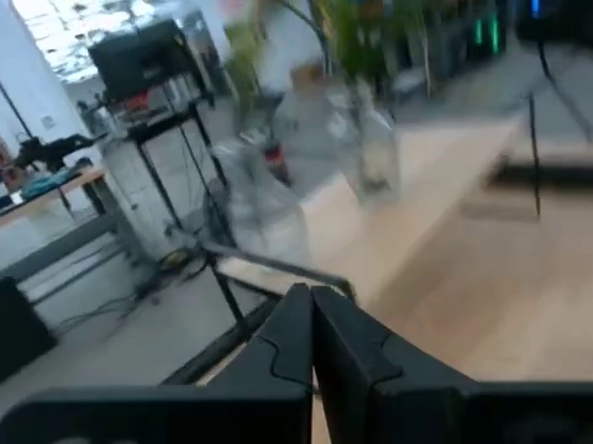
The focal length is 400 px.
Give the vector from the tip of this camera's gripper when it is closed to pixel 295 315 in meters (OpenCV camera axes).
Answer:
(-0.003, -0.001, -0.026)

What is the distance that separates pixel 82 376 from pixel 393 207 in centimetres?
208.9

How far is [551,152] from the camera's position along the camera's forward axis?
696mm

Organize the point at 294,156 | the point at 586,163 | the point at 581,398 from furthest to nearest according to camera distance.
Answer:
the point at 294,156, the point at 586,163, the point at 581,398

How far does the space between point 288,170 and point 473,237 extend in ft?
9.453

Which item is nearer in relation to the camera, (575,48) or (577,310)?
(577,310)

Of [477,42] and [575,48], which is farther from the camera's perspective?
[477,42]

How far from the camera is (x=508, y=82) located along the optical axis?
3578 mm

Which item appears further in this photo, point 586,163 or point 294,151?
point 294,151

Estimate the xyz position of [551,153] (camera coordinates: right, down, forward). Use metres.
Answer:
(0.423, -0.114, 0.691)

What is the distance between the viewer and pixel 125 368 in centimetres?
191.4

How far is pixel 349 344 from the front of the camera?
7.0 centimetres

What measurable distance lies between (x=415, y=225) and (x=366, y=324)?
0.333 metres

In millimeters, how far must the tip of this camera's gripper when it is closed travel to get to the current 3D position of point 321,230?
338

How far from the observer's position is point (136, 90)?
238.2 cm

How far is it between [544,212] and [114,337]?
7.206 ft

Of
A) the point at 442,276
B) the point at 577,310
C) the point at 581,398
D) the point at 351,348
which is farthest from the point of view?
the point at 442,276

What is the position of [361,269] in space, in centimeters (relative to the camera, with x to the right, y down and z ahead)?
(5.7, 4.2, 36.0)

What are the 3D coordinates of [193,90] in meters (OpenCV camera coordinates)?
(-0.686, -0.870, 2.604)

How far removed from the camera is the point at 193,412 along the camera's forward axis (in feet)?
0.112

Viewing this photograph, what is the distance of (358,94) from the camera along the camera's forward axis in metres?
0.421

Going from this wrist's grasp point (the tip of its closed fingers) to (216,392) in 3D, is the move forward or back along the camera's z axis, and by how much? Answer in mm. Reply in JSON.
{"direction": "back", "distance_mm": 76}

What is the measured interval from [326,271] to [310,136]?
388.2 centimetres

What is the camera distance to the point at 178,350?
1.902 m

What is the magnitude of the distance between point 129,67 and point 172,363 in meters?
1.721

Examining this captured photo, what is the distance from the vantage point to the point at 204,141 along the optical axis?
2.903 m

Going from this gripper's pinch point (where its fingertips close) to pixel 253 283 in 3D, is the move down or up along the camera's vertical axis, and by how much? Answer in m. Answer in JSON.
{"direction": "down", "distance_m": 0.042}
